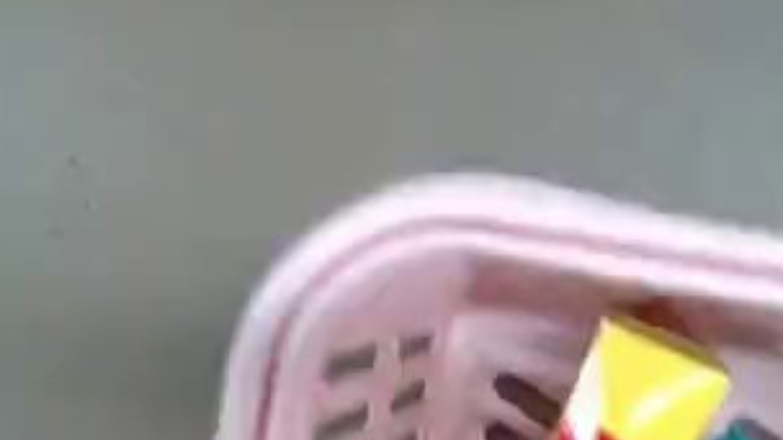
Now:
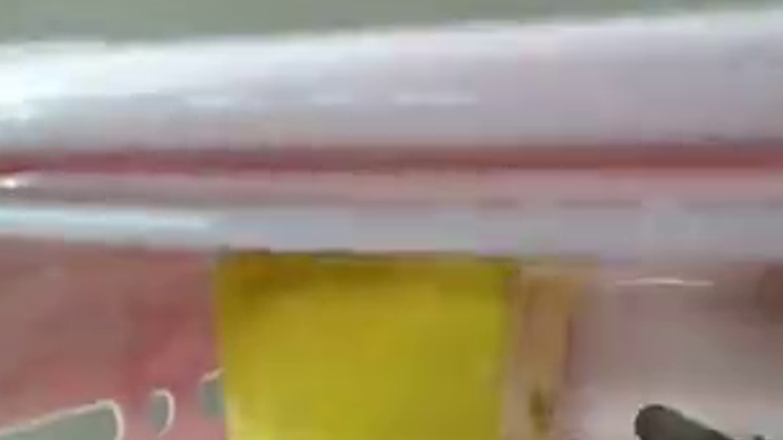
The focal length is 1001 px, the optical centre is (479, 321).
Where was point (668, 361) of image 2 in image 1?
hidden
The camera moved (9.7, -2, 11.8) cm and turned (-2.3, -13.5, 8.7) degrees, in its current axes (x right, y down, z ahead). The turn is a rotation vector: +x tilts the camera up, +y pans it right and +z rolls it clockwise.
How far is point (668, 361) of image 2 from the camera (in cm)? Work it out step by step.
In image 1: hidden, so can't triangulate
Estimated depth ≈ 21.0 cm
